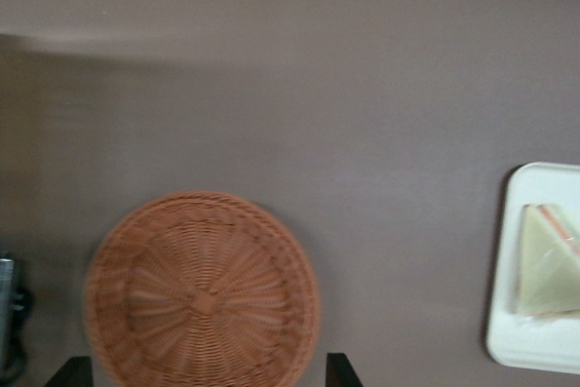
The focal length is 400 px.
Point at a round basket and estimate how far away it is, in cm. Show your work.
Pixel: (203, 293)
Edge pixels: (85, 308), (318, 308)
Span in the image = 318 - 85 = 233 px
Physical span ≈ 29.1 cm
Distance = focal length × physical span / span in the image = 400 × 29.1 / 233 = 50.0 cm
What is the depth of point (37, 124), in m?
0.545
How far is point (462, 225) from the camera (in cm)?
52.1
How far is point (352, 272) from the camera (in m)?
0.532
